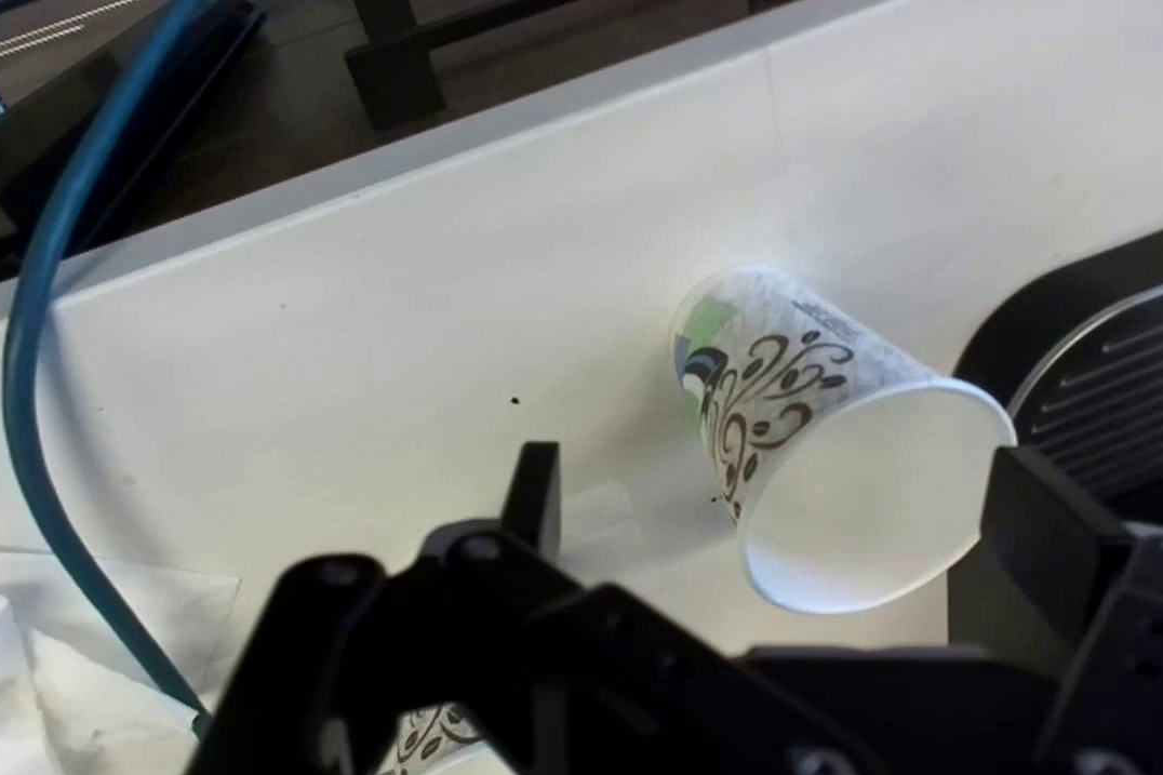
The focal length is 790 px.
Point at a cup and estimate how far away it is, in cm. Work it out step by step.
Pixel: (854, 439)
Opposite edges: (744, 565), (879, 335)
Apparent size = √((879 − 744)² + (565 − 335)²) = 267 px
Real size ≈ 8.0 cm
Depth = focal length × real size ÷ apparent size = 790 × 8.0 ÷ 267 = 23.7 cm
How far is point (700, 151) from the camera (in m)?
0.281
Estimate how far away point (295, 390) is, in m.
0.289
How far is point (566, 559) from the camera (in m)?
0.368
